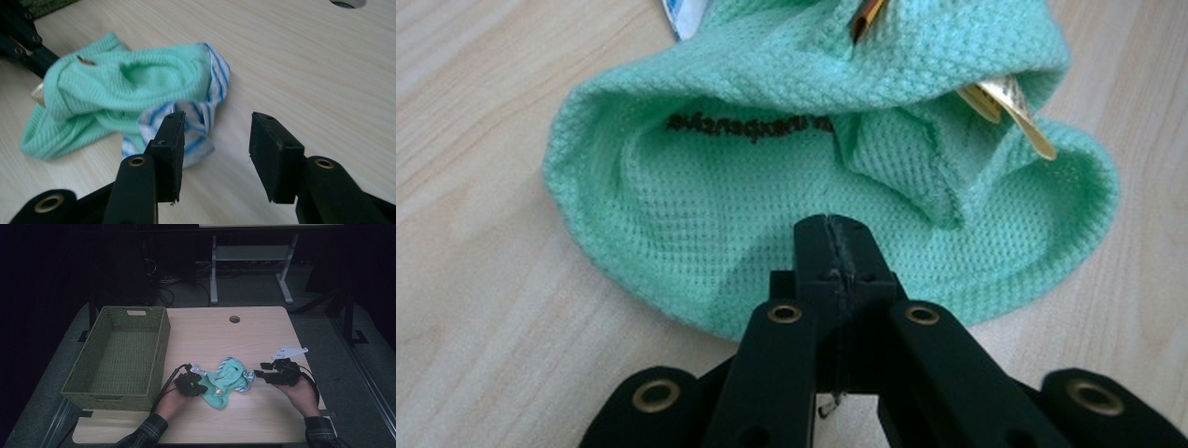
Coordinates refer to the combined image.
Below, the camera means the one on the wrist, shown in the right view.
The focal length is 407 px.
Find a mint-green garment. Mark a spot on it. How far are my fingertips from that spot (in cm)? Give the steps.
Where the fingertips would meet: at (826, 251), depth ≈ 11.4 cm
Mint-green garment: at (770, 215), depth ≈ 11.1 cm
Forward = object depth - fingertip depth = 11.1 - 11.4 = -0.3 cm
Right of the fingertips ≈ -1.5 cm
Down from the fingertips ≈ -1.0 cm
Total distance = √(forward² + right² + down²) = √((-0.3)² + (-1.5)² + (-1.0)²) = 1.8 cm
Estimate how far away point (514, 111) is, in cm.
11.7
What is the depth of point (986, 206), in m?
0.124
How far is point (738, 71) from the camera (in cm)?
7.1
